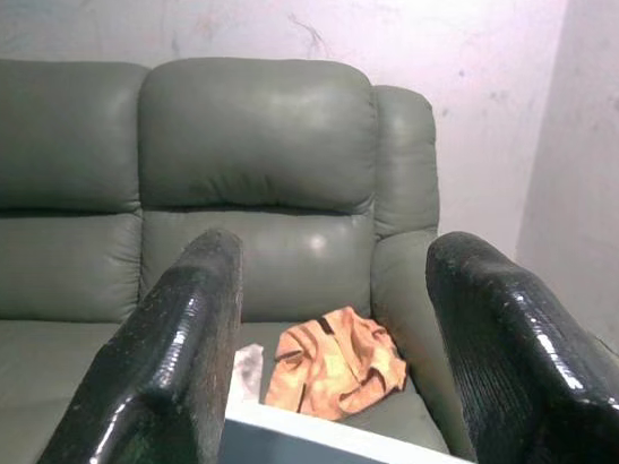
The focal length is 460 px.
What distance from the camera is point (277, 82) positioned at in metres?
0.996

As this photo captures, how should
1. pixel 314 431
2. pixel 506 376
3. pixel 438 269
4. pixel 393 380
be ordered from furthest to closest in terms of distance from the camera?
pixel 393 380
pixel 314 431
pixel 438 269
pixel 506 376

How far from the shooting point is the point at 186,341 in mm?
63

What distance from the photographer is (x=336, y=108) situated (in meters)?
0.996

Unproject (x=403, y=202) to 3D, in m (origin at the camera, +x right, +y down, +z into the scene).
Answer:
(0.212, -0.068, 1.046)

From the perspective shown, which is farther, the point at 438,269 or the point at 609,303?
the point at 609,303

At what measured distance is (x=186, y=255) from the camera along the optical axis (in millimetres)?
82

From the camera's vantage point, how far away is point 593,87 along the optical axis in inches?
42.87

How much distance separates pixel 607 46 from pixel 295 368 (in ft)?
3.247

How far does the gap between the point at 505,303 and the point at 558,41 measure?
139.4cm

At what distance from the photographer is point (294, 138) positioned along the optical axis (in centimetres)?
96.6

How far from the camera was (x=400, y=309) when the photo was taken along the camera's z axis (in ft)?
2.890

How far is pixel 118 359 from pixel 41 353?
37.52 inches

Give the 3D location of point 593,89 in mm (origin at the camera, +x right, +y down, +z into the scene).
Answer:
(666, -334, 1089)

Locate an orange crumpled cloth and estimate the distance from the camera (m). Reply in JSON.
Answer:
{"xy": [337, 367], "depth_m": 0.819}

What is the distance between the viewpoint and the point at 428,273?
107 millimetres

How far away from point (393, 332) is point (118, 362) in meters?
0.866

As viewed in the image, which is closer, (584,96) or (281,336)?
(281,336)
